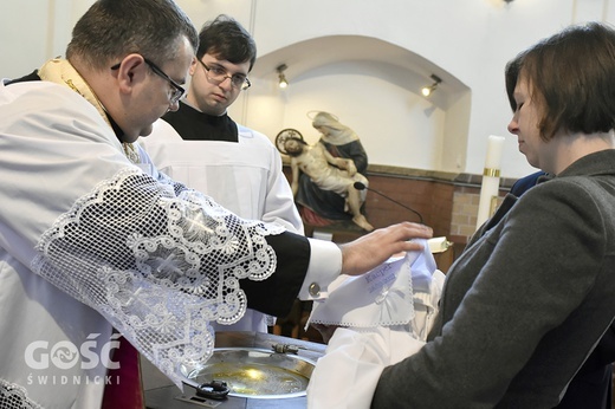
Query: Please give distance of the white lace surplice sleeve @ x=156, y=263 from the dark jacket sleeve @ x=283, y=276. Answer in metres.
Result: It comes to 0.213 metres.
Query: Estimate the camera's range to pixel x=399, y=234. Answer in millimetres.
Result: About 1776 millimetres from the camera.
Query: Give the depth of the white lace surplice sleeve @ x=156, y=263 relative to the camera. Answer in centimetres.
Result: Around 159.8 centimetres.
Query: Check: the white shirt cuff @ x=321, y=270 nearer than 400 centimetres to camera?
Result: yes
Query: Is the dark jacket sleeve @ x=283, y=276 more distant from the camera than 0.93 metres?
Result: yes
